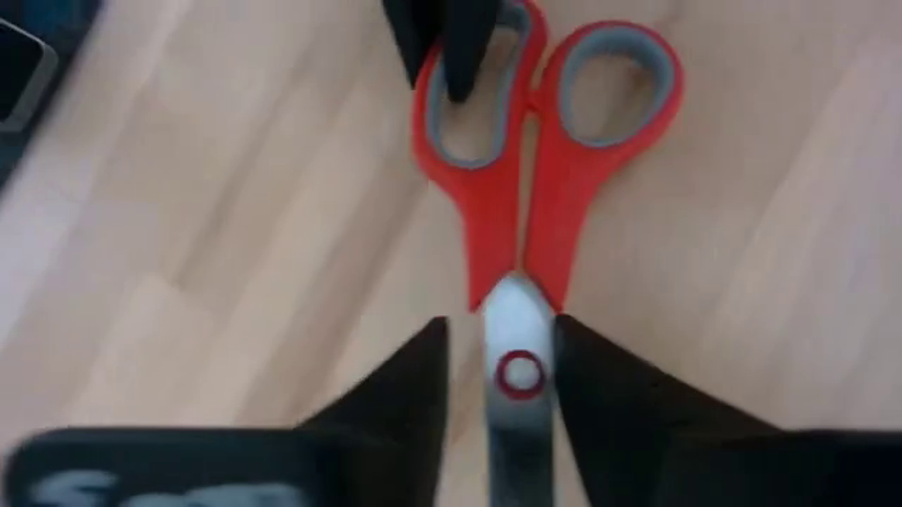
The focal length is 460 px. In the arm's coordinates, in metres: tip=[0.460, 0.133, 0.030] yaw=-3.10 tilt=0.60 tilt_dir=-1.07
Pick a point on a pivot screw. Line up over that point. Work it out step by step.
Pivot screw: at (519, 372)
Going straight down, the gripper lands at: (496, 333)
Error right in the picture ≈ 0.007 m
Error up in the picture ≈ -0.008 m
Picture right, in the arm's axes = (cos(yaw), sin(yaw)) = (cos(-3.10), sin(-3.10)) = (-0.999, -0.042)
Picture up, in the arm's axes = (-sin(yaw), cos(yaw)) = (0.042, -0.999)
Move = error right × picture right + error up × picture up = 0.007 × (-0.999, -0.042) + (-0.008) × (0.042, -0.999) = (-0.007, 0.008) m
Target = tip + move = (0.460, 0.133) + (-0.007, 0.008) = (0.453, 0.141) m
Length of the move = √((-0.007)² + 0.008²) = 0.011 m
Lined up before the move (within 0.02 m)? 0.011 < 0.02, so yes
